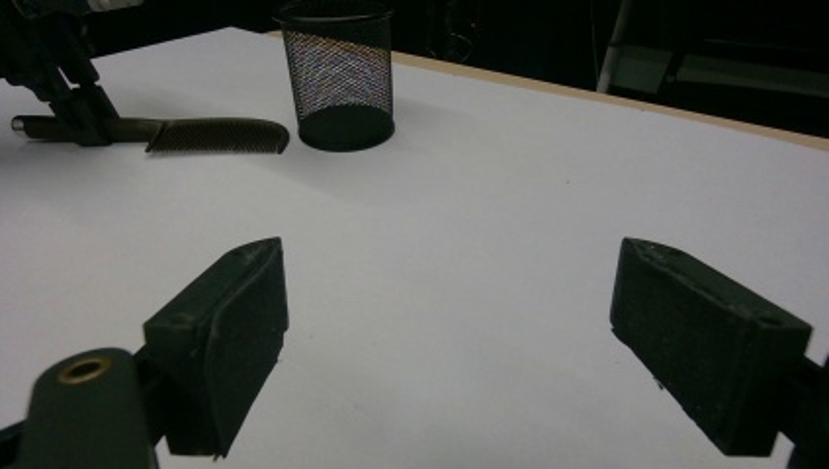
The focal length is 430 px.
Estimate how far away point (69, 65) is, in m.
0.332
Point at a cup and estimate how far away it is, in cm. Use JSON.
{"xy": [335, 30], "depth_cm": 28.2}
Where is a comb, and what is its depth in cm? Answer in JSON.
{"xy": [218, 133], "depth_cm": 35.2}
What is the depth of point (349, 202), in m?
0.285
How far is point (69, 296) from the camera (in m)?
0.217
